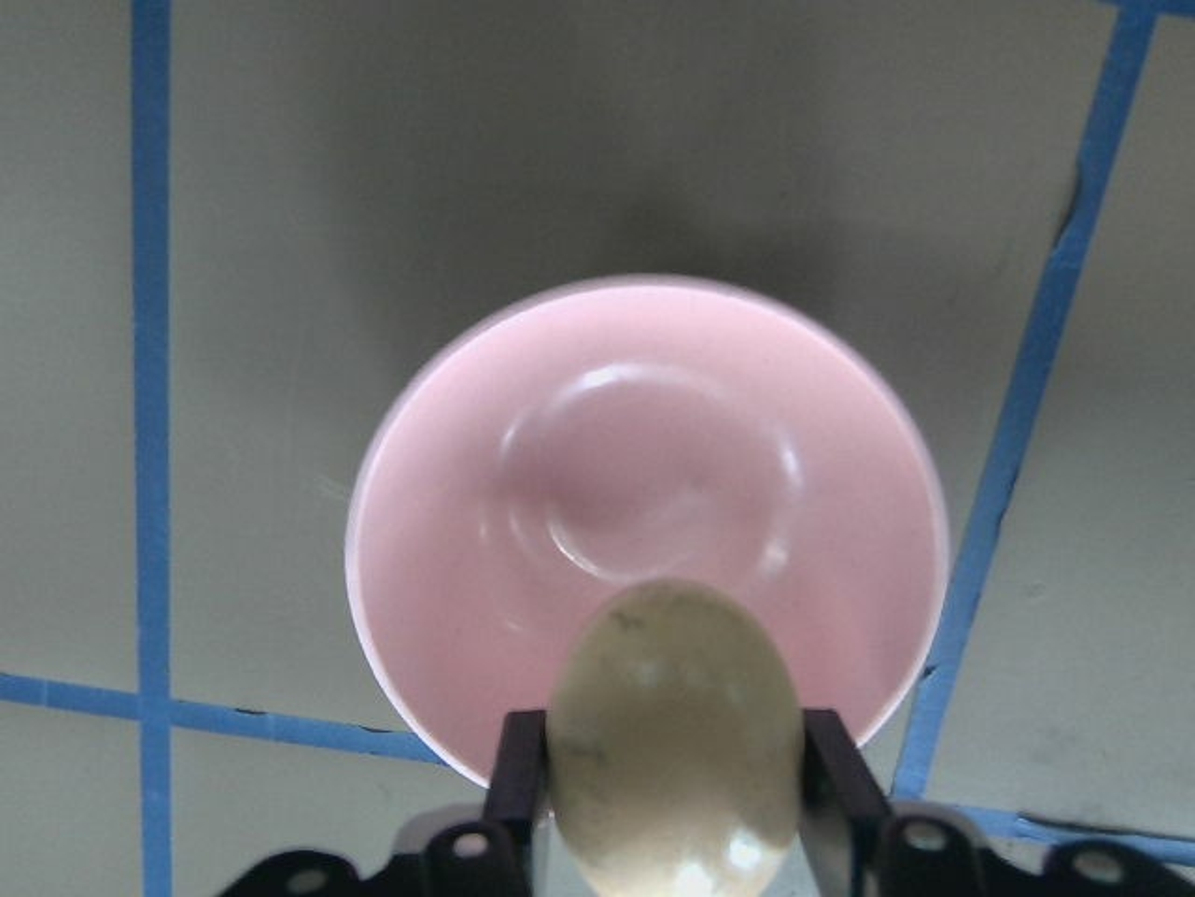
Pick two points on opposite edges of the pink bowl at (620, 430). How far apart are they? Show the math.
Actual size ≈ 12.9 cm
Opposite edges: (345, 552), (938, 487)
Size in pixels = sqrt((938 - 345)^2 + (552 - 487)^2) = 597 px
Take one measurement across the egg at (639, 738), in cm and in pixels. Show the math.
Actual size ≈ 4.1 cm
Opposite edges: (548, 738), (801, 738)
Size in pixels = 801 - 548 = 253 px
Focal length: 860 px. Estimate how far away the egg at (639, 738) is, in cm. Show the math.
Distance = focal length * actual size / size in pixels = 860 * 4.1 / 253 = 13.9 cm
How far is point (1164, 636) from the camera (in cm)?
25.4
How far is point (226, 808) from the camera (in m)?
0.276
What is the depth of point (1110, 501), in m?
0.242
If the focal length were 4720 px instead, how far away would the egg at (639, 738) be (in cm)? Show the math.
Distance = focal length * actual size / size in pixels = 4720 * 4.1 / 253 = 76.5 cm
